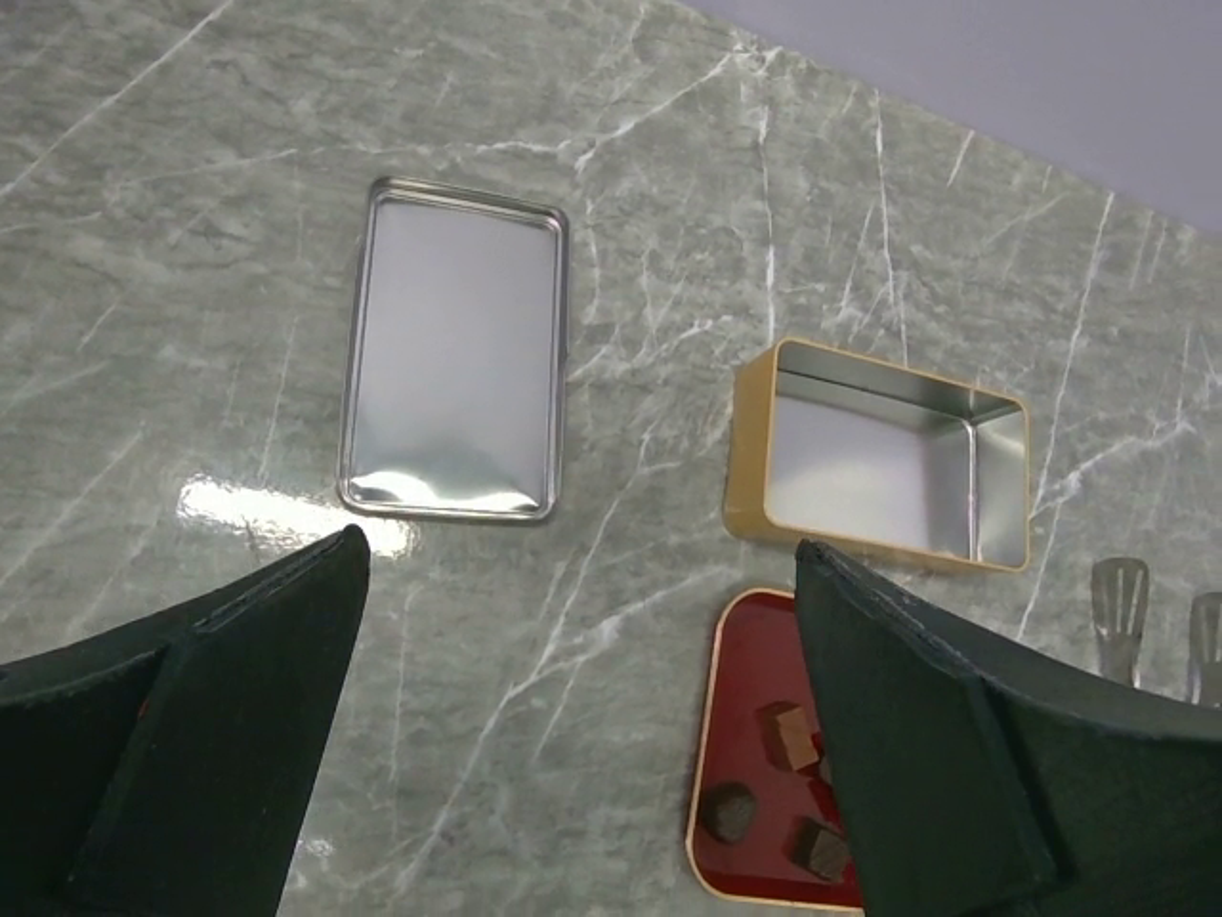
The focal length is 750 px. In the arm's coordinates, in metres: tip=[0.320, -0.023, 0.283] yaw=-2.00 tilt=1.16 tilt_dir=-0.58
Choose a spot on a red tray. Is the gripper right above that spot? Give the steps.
Red tray: pixel (757, 669)
Spot straight below the gripper: (433, 616)
Offset right in the picture ≈ 0.191 m
Offset up in the picture ≈ -0.025 m
Picture right, in the arm's axes = (cos(yaw), sin(yaw)) = (cos(-2.00), sin(-2.00)) = (-0.416, -0.909)
Picture up, in the arm's axes = (-sin(yaw), cos(yaw)) = (0.909, -0.416)
Move = offset right × picture right + offset up × picture up = 0.191 × (-0.416, -0.909) + (-0.025) × (0.909, -0.416) = (-0.102, -0.163) m
Target = tip + move = (0.320, -0.023) + (-0.102, -0.163) = (0.218, -0.186) m
Distance to move = √((-0.102)² + (-0.163)²) = 0.192 m
Lined up (within 0.02 m)? 0.192 ≥ 0.02, so no
